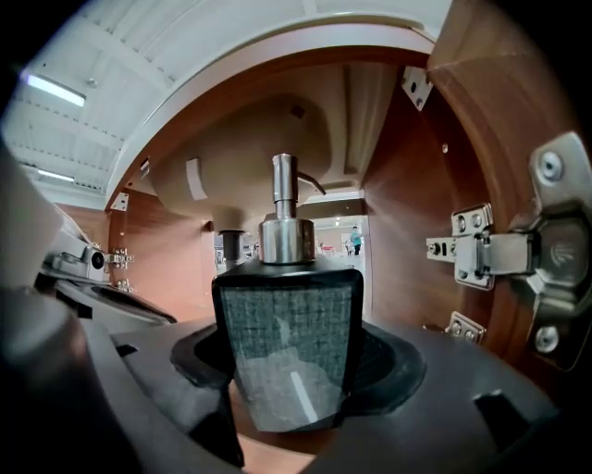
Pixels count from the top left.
Prompt: Who is nearer to the camera, the soap dispenser at (287, 315) or pixel (197, 249)?
Response: soap dispenser at (287, 315)

Prompt: Need depth of pixel (417, 272) from the camera. Answer in millimetres.
Response: 124

Prompt: depth from camera for pixel (354, 132)
Answer in millimetres.
Response: 166

Prompt: What's the depth of pixel (365, 148) in this frame? Answer in millimetres.
Response: 201

